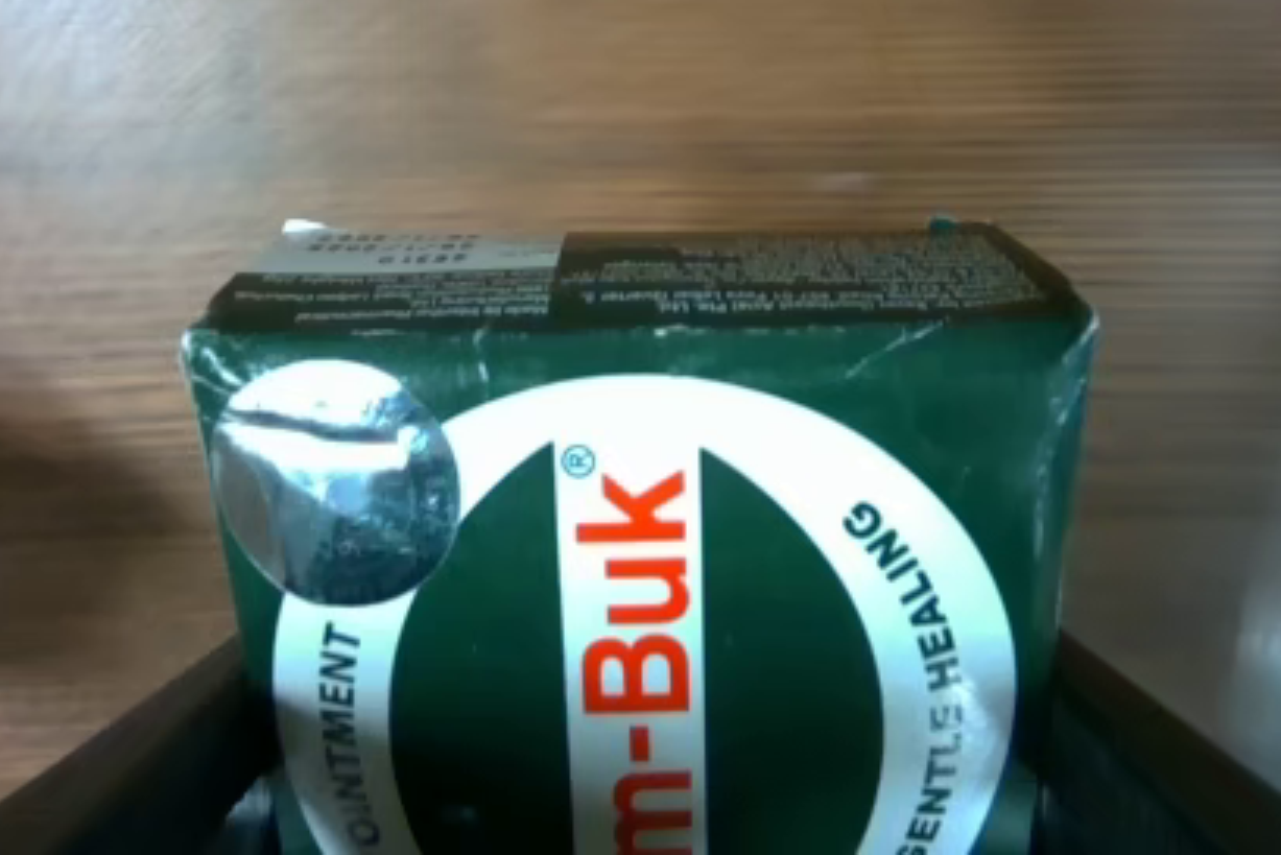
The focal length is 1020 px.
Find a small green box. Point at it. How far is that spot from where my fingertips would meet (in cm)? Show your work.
Where the fingertips would meet: at (653, 654), depth ≈ 9.5 cm
Small green box: at (649, 474), depth ≈ 6.8 cm
Ahead = object depth - fingertip depth = 6.8 - 9.5 = -2.7 cm
Right of the fingertips ≈ 0.0 cm
Down from the fingertips ≈ -2.2 cm
Total distance = √(ahead² + right² + down²) = √((-2.7)² + 0.0² + (-2.2)²) = 3.5 cm
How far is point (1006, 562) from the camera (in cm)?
7.1
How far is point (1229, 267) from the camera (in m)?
0.182
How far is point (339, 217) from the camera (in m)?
0.175
